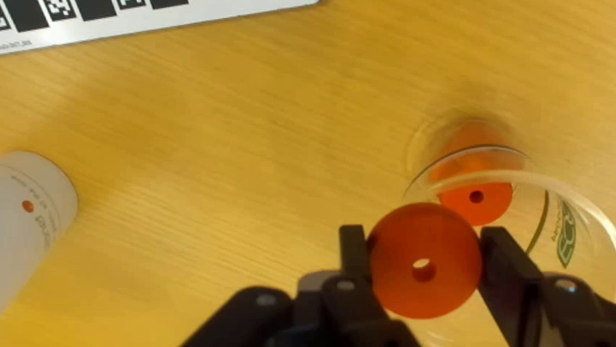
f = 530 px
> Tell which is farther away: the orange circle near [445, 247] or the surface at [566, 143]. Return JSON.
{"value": "surface at [566, 143]"}
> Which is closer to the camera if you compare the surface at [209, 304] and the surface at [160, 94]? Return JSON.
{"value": "surface at [160, 94]"}
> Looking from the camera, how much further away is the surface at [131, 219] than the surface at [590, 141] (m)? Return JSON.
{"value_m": 0.076}
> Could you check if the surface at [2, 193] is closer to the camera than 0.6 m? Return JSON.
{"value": true}
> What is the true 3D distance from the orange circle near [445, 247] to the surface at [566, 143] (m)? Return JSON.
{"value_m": 0.155}
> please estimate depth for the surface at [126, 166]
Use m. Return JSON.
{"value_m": 0.333}
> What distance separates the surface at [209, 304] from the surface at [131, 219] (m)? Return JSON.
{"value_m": 0.079}
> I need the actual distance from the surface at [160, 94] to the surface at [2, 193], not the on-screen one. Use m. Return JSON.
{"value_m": 0.100}
